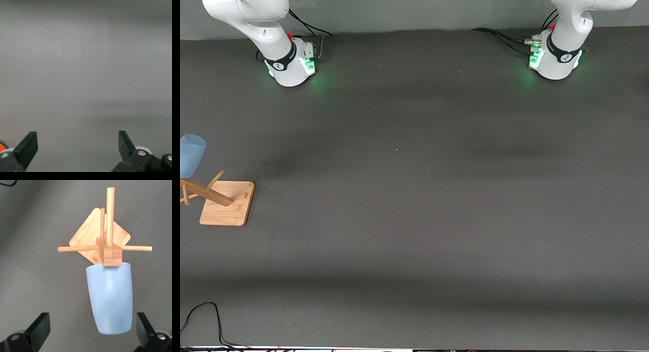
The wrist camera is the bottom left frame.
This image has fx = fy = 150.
Distance of the cup at [111, 299] from the lens? Measure in m. No need to be exact. Answer: 0.22 metres
Please compute the straight-line distance between the cup at [111, 299] and the spot at pixel [34, 310]. Measure in m. No need to be exact. Answer: 0.47 metres
distance from the rack at [112, 255] to the spot at pixel [72, 266]? Measure in m. No need to be exact. Answer: 0.37 metres
camera to the spot at pixel [6, 206] distance pls
Measure in m. No need to be exact. Answer: 0.52 metres
Range to the rack at [112, 255]? Measure in m. No need to be exact. Answer: 0.19 metres
Is the distance from the camera to the spot at pixel [118, 310] smaller than the distance from the camera to the spot at pixel [157, 196]? Write 1 for yes and 0 for no. Answer: 1
Do you think the spot at pixel [34, 310] or the spot at pixel [102, 286] is closer to the camera? Answer: the spot at pixel [102, 286]
